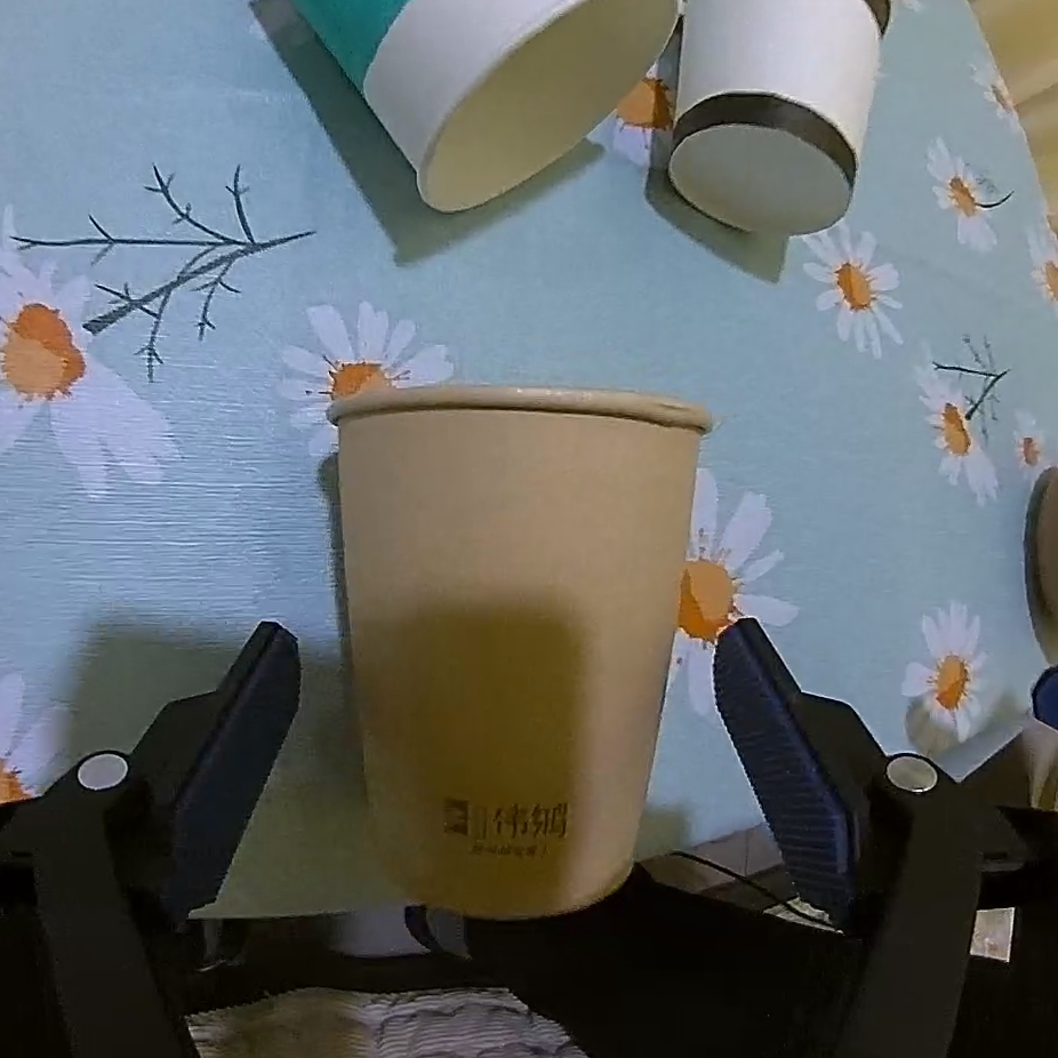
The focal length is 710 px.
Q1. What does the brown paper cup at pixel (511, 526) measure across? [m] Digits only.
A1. 0.050

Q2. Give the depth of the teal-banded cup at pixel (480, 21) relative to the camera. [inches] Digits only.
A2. 4.4

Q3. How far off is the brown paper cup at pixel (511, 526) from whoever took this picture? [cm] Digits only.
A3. 9.7

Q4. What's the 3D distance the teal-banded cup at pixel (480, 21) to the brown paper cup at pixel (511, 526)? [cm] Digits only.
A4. 9.1

